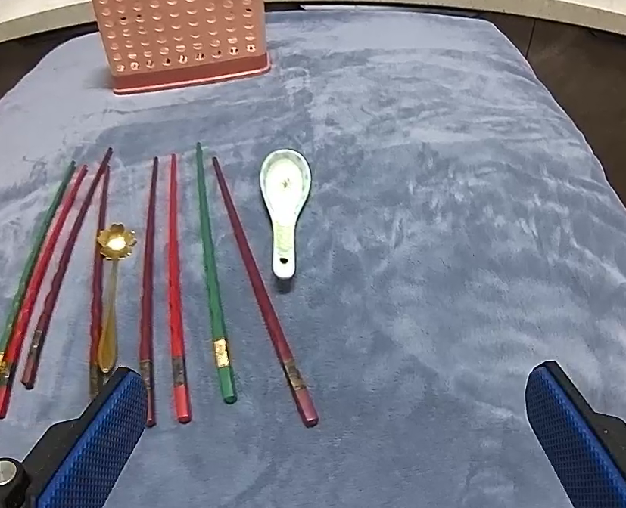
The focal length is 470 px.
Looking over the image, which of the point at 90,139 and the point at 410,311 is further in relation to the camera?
the point at 90,139

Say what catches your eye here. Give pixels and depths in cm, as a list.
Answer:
- white ceramic spoon (285, 202): 34.5 cm
- blue-grey cloth (450, 225): 32.6 cm
- pink perforated utensil holder (183, 29): 44.1 cm
- gold flower spoon (111, 278): 31.0 cm

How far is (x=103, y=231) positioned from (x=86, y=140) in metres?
0.152

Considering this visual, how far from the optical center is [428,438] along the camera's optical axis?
23.1 centimetres

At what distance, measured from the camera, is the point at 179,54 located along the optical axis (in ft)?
1.517

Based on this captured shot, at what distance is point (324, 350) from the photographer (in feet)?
0.883

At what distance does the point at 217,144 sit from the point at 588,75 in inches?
28.54

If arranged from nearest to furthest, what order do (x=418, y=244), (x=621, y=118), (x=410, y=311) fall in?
(x=410, y=311), (x=418, y=244), (x=621, y=118)

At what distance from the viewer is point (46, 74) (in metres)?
0.557

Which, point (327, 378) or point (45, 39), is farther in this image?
point (45, 39)

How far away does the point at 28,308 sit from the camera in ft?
0.959

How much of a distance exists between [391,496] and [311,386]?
0.076m

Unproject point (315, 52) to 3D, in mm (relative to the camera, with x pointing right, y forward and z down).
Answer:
(1, 524, -240)

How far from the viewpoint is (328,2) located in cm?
64.7

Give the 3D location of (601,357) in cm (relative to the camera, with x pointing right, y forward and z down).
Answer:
(17.9, 24.8, 6.7)

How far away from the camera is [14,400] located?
0.248 m

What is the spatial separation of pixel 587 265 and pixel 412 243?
13.1cm

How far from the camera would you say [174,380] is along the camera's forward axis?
25.5 centimetres
